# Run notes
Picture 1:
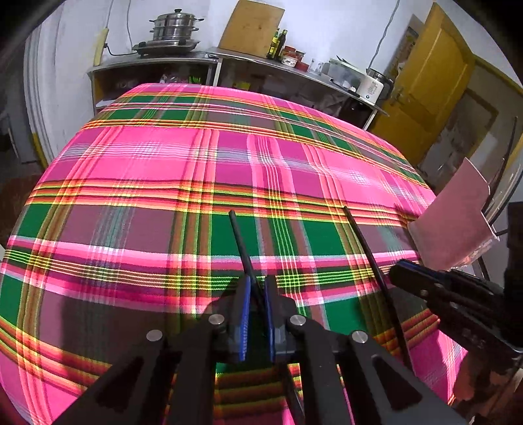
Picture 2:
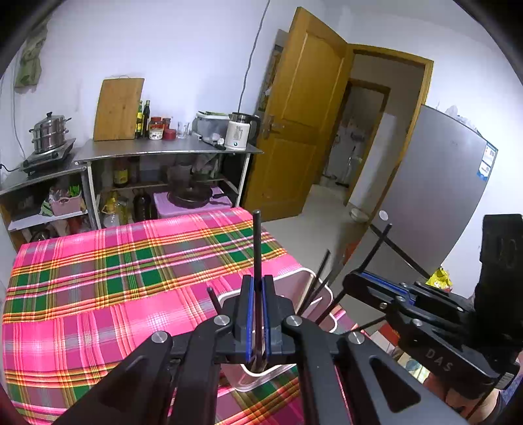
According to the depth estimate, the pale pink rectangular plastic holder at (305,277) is 29 cm from the camera.
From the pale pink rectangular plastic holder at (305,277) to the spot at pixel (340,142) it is 370 cm.
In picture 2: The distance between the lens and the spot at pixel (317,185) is 336 cm.
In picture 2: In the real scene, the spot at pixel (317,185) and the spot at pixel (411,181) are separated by 264 cm, point to point.
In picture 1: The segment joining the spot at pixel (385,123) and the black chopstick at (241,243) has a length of 160 cm.
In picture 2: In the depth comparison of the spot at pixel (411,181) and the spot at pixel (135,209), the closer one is the spot at pixel (411,181).
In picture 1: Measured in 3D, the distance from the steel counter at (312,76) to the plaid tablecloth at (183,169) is 113 cm.
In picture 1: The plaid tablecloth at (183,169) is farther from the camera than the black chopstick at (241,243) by 3 cm.
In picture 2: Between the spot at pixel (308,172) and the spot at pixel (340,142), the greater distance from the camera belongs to the spot at pixel (340,142).
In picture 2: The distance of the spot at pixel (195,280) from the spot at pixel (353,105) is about 377 cm.
